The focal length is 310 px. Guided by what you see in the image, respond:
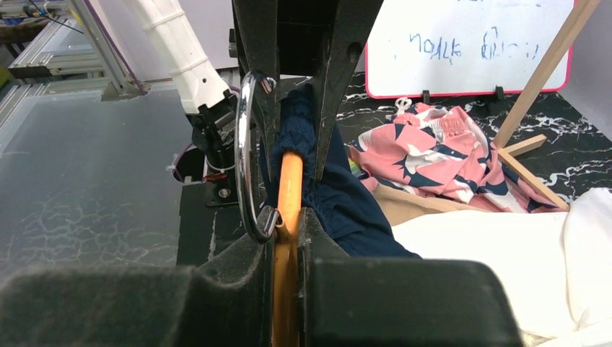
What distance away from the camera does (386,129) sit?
562 mm

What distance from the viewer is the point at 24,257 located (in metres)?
0.480

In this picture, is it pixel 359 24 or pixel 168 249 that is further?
pixel 168 249

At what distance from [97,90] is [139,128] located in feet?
0.682

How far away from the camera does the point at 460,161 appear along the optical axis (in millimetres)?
506

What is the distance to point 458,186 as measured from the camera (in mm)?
492

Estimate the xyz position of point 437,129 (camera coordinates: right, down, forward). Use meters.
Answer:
(0.231, -0.084, 0.549)

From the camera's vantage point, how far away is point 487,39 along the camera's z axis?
2.112 ft

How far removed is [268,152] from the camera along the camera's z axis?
176 millimetres

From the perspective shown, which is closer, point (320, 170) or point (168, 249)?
point (320, 170)

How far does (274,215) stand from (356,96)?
25.20 inches

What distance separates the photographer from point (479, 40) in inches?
25.41

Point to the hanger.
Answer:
(290,181)

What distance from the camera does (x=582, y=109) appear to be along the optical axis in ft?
2.240

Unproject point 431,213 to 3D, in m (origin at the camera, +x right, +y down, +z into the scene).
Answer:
(0.184, 0.054, 0.459)

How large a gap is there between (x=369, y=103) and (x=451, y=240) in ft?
1.248

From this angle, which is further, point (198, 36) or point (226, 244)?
point (198, 36)

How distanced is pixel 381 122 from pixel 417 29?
0.683 ft
